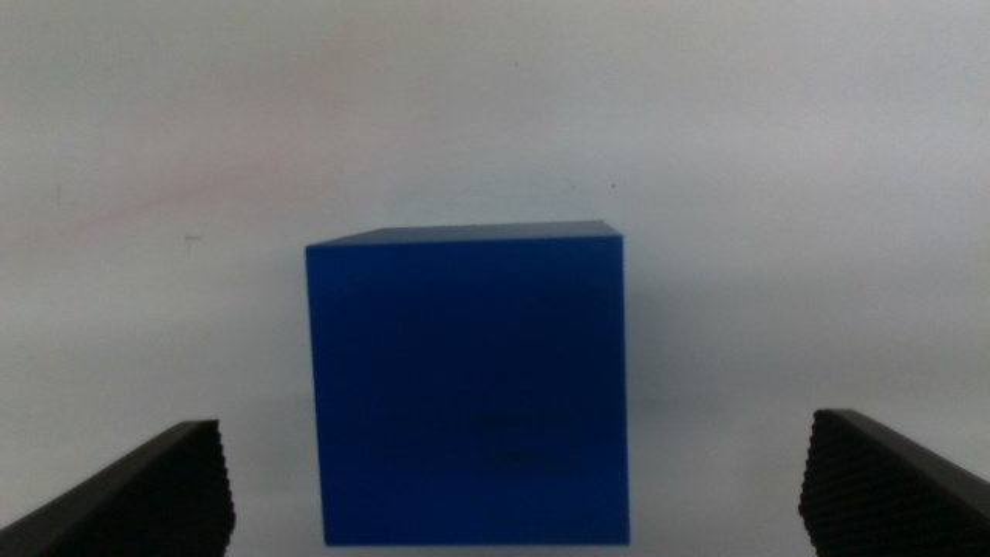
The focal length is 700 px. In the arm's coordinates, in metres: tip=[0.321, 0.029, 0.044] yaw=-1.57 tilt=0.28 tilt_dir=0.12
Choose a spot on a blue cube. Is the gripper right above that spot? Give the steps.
Blue cube: at (467, 384)
Going straight down, the gripper lands at: (527, 471)
Offset right in the image ≈ -0.009 m
Offset up in the image ≈ 0.017 m
Image right, in the arm's axes = (cos(yaw), sin(yaw)) = (cos(-1.57), sin(-1.57)) = (0.001, -1.000)
Image up, in the arm's axes = (-sin(yaw), cos(yaw)) = (1.000, 0.001)
Move = offset right · image right + offset up · image up = -0.009 · (0.001, -1.000) + 0.017 · (1.000, 0.001) = (0.017, 0.009) m
Target = tip + move = (0.321, 0.029) + (0.017, 0.009) = (0.338, 0.038) m
Distance to move = √(0.017² + 0.009²) = 0.019 m
Lined up (within 0.02 m)? 0.019 < 0.02, so yes
